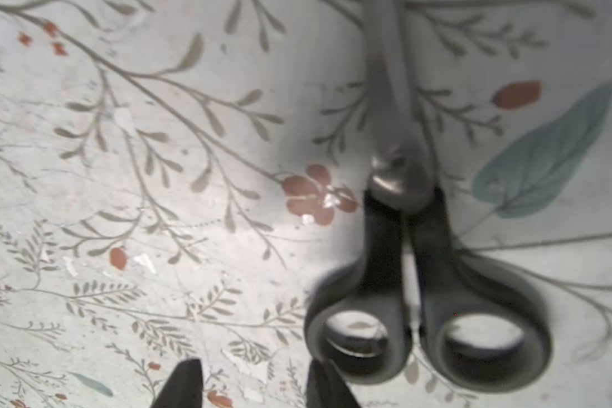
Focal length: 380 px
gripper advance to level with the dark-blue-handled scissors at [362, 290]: 1.7 centimeters.
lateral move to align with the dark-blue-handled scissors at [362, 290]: Right by 2.8 centimeters.
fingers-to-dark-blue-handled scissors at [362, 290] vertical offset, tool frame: Up by 1.2 centimeters.
